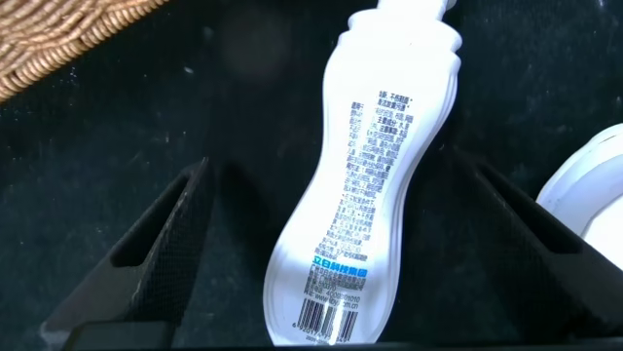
please estimate depth for the white bottle located at (365, 185)
In mm, please.
=> That's 97 millimetres.
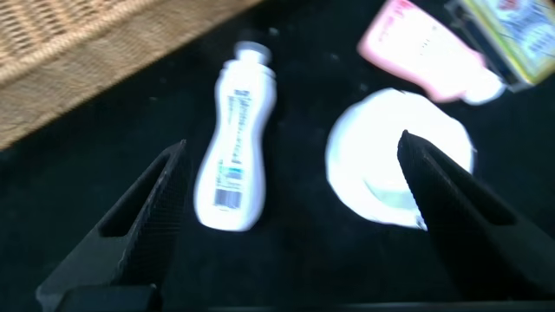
please estimate depth for the lid located at (390, 160)
In mm, please.
=> That's 202 millimetres.
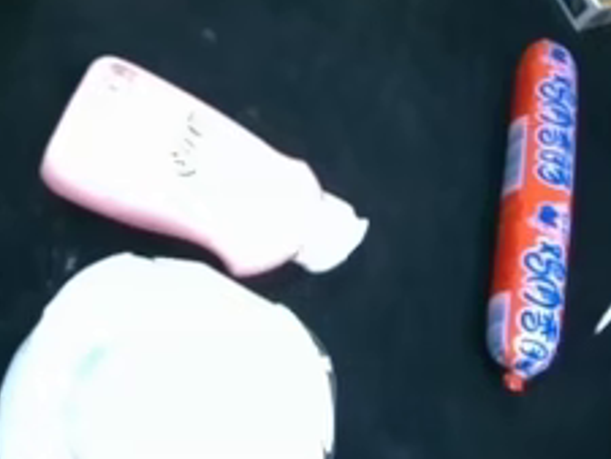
please estimate depth for the white lid located at (167, 427)
In mm, please.
=> That's 251 millimetres.
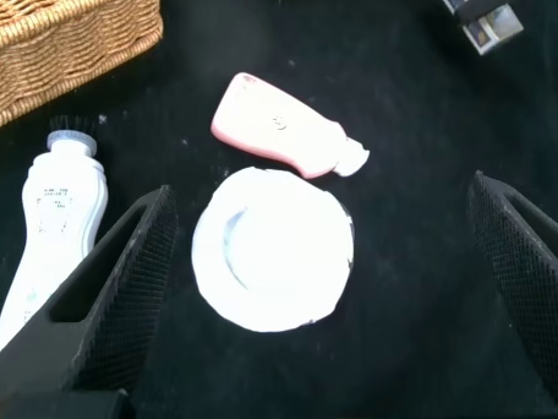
please estimate depth for the white lid located at (273, 264)
In mm, please.
=> That's 241 millimetres.
